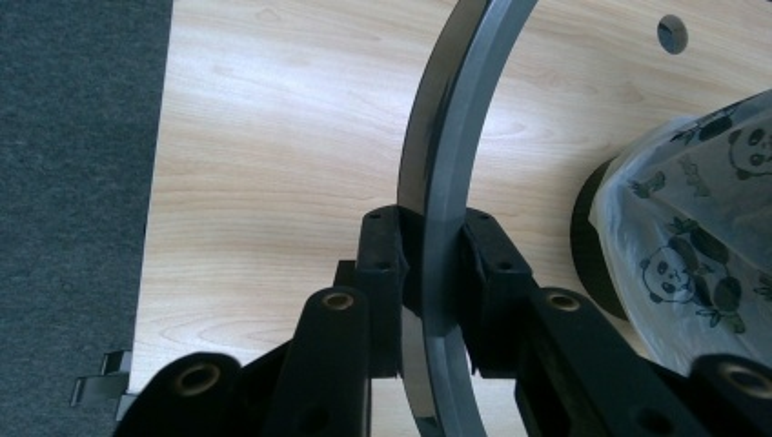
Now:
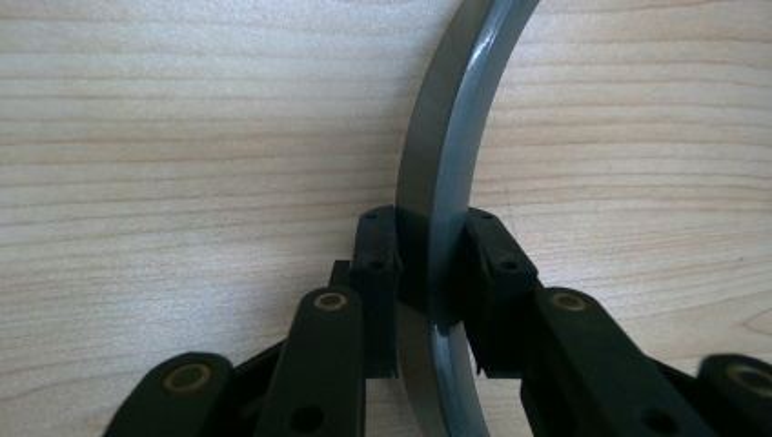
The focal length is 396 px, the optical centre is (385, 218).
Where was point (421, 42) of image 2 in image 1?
hidden
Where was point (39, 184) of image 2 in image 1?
[251, 257]
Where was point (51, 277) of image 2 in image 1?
[248, 286]
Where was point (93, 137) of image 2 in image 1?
[269, 244]
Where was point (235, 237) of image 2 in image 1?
[306, 280]
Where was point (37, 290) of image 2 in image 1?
[244, 289]
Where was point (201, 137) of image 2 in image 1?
[300, 247]
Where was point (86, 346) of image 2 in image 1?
[254, 310]
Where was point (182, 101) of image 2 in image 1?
[297, 235]
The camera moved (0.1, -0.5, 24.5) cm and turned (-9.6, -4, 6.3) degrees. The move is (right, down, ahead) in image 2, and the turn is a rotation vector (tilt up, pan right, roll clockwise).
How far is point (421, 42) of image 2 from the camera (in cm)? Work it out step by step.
Match in image 1: hidden, so can't triangulate
Depth ≈ 12.1 cm
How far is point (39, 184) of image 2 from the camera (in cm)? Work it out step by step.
Match in image 1: (251, 257)
Lens distortion: small
With the camera's turn undone = (251, 257) rotated by (9.6, 4, -6.3) degrees = (283, 203)
Parallax in x = 283 - 39 = 244 px
Pixels from centre = 283 - 385 = -102 px
Depth = (focal length · move right - pixels from centre · move ahead) / parallax = (396 · 0.1 - (-102) · 24.5) / 244 = (39.6 - (-2499)) / 244 = 2538.6 / 244 = 10.4 cm
